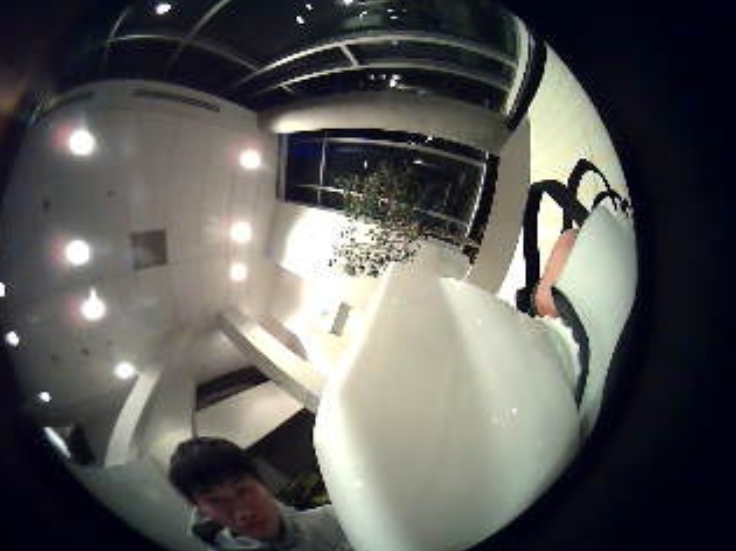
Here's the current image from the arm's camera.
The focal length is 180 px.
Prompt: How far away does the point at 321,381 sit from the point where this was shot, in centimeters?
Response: From where the picture was taken, the point at 321,381 is about 273.6 cm away.

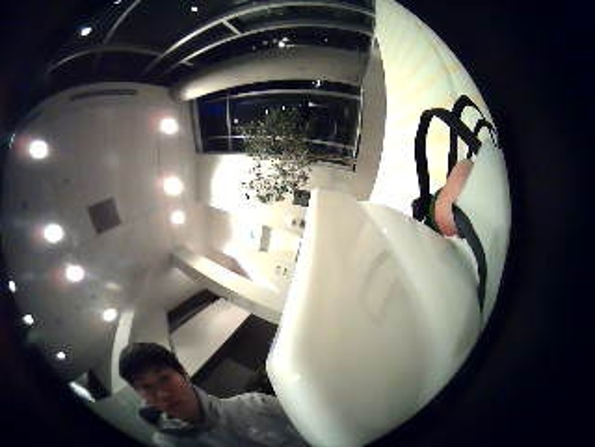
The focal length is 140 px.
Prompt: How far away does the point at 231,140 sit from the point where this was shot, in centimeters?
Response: From where the picture was taken, the point at 231,140 is about 337.8 cm away.

